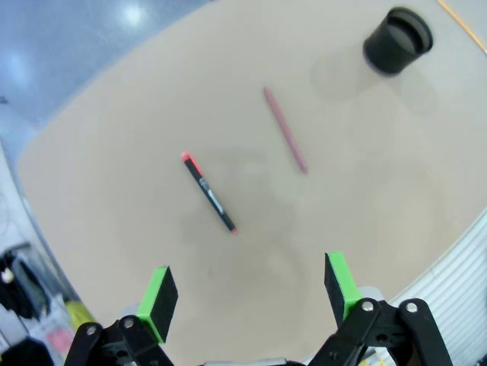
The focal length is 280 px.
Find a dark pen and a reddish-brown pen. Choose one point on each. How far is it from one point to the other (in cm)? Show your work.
Dark pen: at (208, 192), depth ≈ 39.3 cm
Reddish-brown pen: at (286, 130), depth ≈ 39.8 cm
Offset in the image plane ≈ 14.6 cm
Depth offset = 39.8 − 39.3 = 0.5 cm
Straight-line distance = √(offset in the image plane² + depth offset²) = √(14.6² + 0.5²) = 14.6 cm
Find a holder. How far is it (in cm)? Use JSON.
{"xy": [397, 40], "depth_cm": 30.0}
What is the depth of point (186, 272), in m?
0.41
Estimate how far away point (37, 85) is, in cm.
139.6
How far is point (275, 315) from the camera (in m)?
0.41
